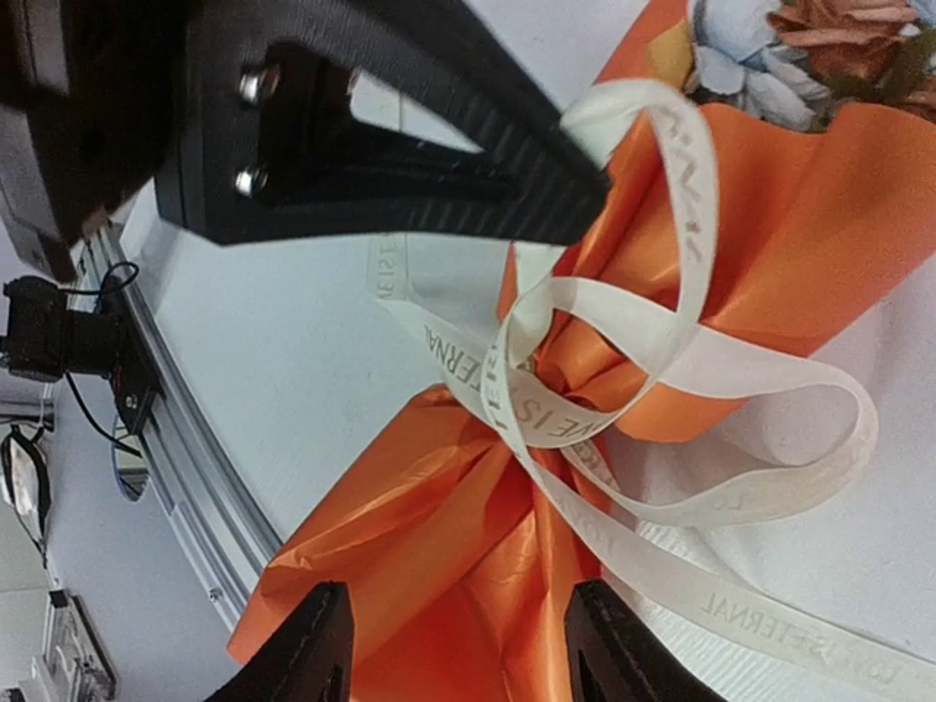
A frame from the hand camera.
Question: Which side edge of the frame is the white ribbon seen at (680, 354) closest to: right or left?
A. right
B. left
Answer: A

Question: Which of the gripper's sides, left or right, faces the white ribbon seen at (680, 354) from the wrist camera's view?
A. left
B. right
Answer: B

